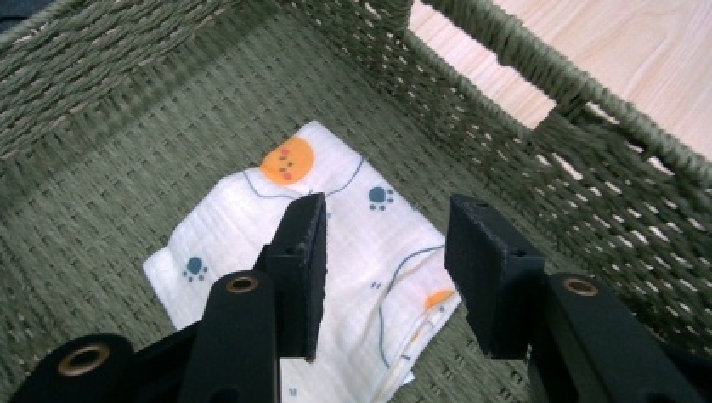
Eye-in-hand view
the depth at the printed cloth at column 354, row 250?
21.7cm

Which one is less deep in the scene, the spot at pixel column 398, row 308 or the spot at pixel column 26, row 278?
The spot at pixel column 398, row 308

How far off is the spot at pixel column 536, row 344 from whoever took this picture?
7.2cm

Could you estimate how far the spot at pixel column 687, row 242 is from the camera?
14.9cm

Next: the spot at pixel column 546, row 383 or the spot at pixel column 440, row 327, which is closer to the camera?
The spot at pixel column 546, row 383

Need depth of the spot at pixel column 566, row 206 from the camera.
19.4cm

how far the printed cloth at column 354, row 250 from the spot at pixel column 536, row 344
14.9cm

